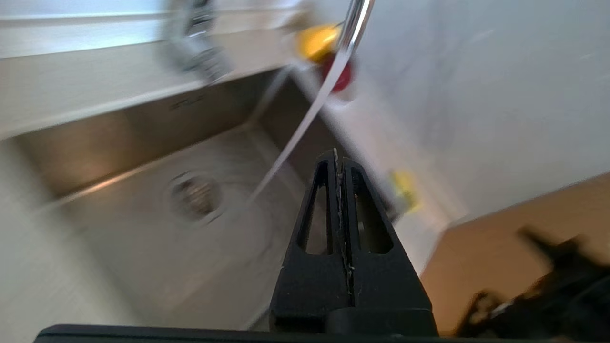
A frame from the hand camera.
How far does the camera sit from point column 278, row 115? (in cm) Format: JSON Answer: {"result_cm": 75.4}
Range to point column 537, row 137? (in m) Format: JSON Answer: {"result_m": 0.572}
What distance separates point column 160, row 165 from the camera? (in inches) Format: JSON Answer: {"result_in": 25.2}
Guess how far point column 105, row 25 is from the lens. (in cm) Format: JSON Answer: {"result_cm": 41.1}
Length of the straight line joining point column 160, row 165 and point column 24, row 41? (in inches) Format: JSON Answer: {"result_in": 12.4}
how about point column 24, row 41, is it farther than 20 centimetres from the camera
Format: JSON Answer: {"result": true}
